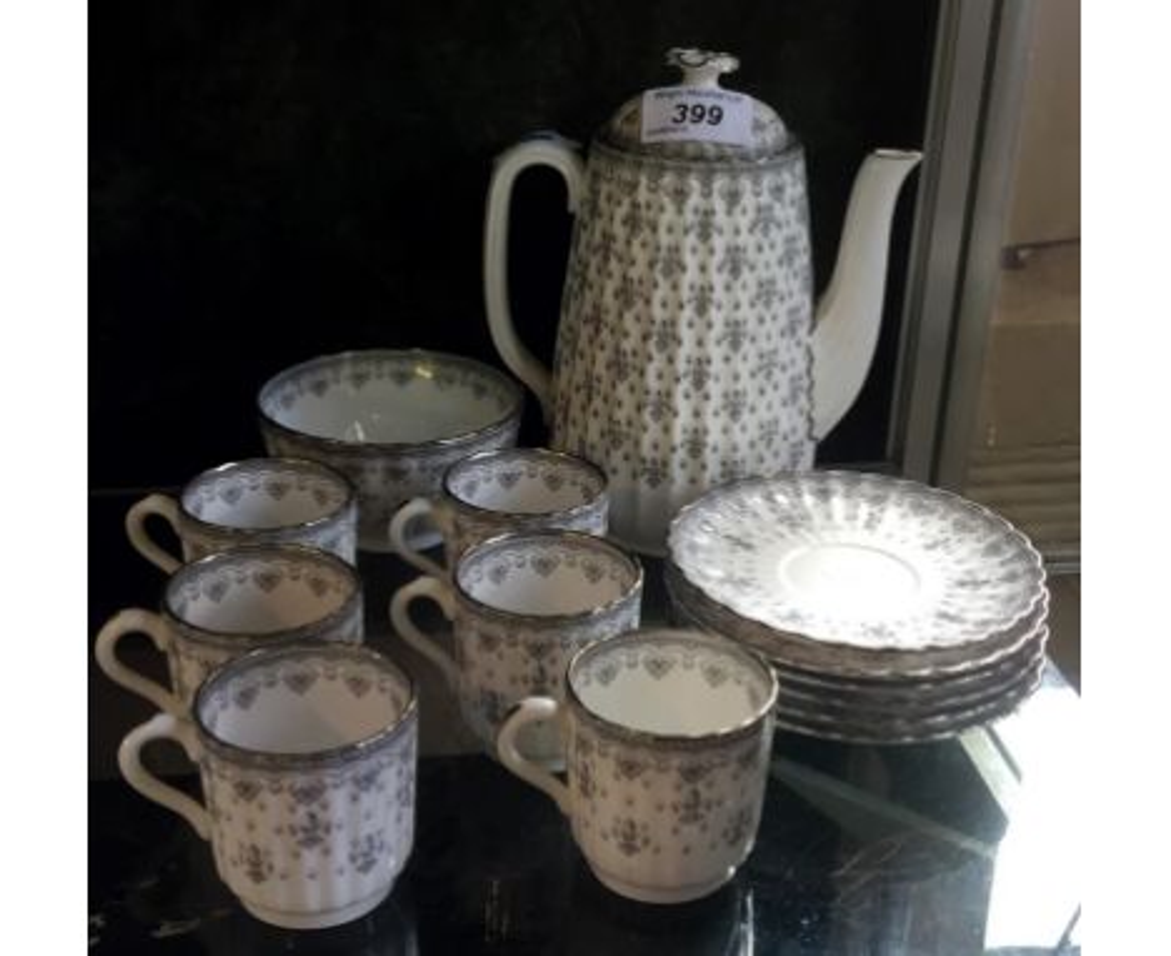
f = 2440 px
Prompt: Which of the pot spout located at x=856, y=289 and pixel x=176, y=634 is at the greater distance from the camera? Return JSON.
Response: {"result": "pot spout located at x=856, y=289"}

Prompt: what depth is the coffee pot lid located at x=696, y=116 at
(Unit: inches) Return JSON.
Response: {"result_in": 36.0}

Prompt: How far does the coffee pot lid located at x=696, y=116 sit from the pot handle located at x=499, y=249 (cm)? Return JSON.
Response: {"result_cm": 10.9}

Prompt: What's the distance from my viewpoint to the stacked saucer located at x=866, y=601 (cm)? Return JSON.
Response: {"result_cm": 90.6}

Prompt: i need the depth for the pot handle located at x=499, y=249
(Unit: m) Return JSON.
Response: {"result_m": 0.980}

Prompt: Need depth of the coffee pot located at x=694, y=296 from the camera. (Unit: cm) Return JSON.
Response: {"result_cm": 92.8}

